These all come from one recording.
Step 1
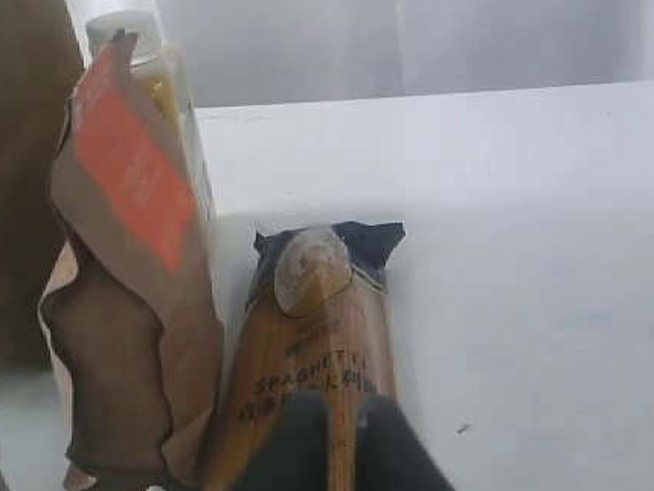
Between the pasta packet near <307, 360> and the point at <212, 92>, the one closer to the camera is the pasta packet near <307, 360>.
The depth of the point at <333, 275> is 15.6 inches.
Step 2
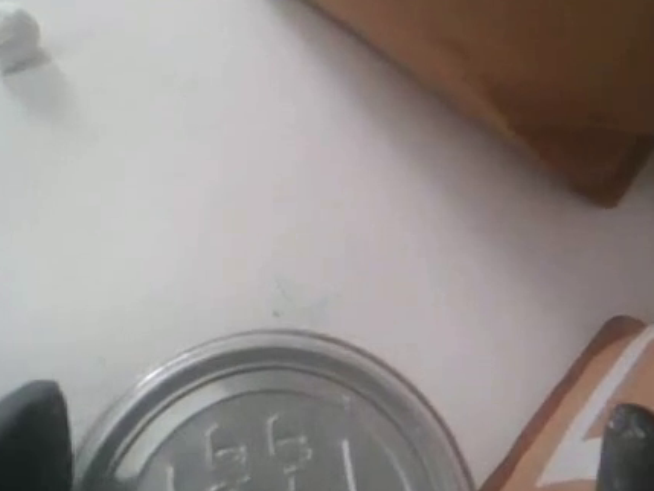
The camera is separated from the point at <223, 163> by 11.7 inches.
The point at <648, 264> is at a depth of 11.7 inches.
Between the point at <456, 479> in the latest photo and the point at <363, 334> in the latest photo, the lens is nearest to the point at <456, 479> in the latest photo.
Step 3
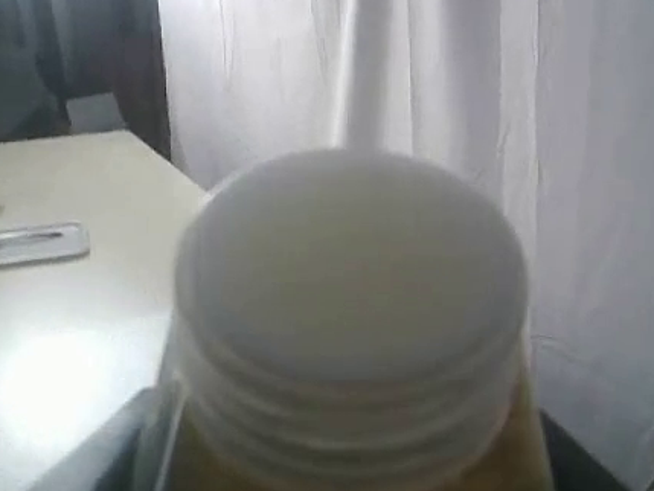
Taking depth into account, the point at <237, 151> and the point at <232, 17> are 10.8 inches apart.
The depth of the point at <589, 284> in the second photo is 11.5 inches.
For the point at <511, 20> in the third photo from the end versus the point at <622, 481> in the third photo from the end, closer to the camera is the point at <622, 481> in the third photo from the end.
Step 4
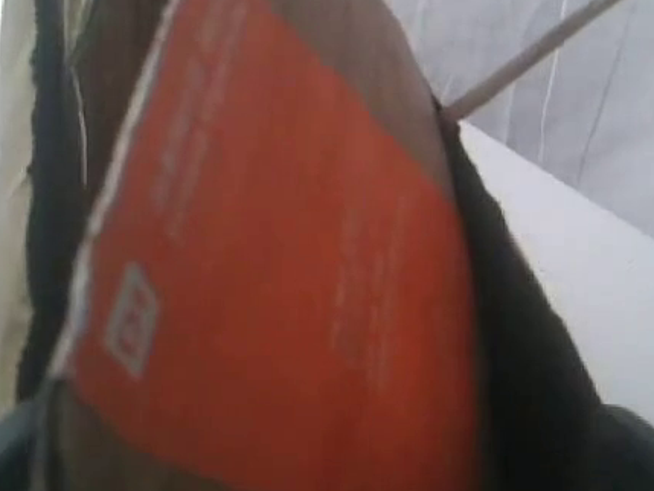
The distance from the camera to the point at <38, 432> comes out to 3.9 inches.
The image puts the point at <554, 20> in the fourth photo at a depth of 22.2 inches.
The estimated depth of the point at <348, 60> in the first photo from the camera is 29.8 inches.
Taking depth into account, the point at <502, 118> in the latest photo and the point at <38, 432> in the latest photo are 24.0 inches apart.
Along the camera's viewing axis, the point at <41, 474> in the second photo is 4.3 inches out.
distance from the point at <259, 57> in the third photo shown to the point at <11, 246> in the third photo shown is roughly 22.1 inches
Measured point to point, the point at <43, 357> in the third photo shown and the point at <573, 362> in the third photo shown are 25.0 inches apart.
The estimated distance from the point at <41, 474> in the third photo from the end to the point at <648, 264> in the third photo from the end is 10.0 inches.
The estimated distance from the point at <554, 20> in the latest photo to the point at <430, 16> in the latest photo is 5.4 inches.
